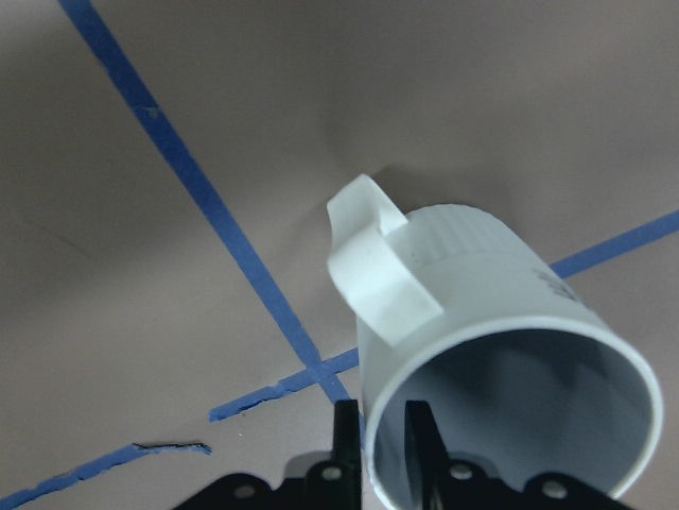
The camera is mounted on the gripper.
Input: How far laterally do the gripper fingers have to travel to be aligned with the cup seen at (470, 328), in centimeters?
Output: 1.9 to the right
